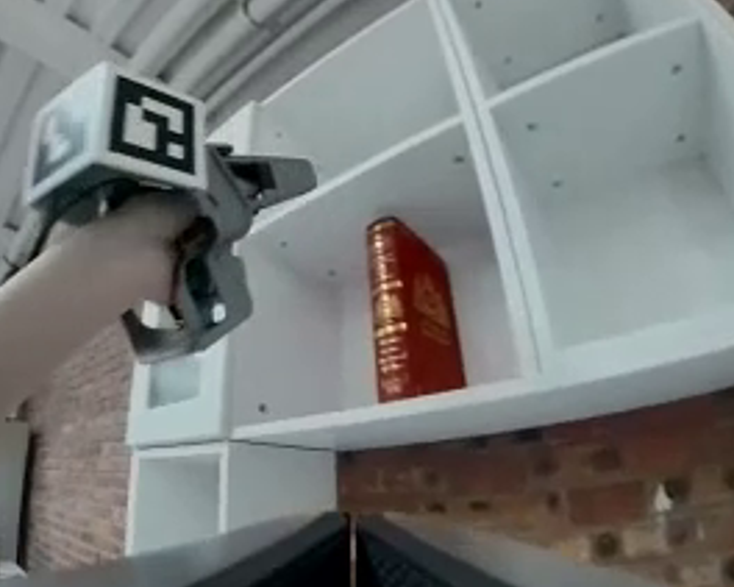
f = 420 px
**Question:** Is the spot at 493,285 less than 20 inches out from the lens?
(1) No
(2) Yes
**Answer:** (1)

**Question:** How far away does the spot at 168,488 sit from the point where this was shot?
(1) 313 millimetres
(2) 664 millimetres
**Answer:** (2)

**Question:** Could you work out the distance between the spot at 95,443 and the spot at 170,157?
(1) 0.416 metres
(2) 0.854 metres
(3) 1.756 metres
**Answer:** (3)

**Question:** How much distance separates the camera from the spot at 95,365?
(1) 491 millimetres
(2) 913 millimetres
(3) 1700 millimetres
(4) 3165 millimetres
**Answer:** (3)

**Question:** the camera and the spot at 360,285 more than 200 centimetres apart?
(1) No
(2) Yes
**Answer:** (1)

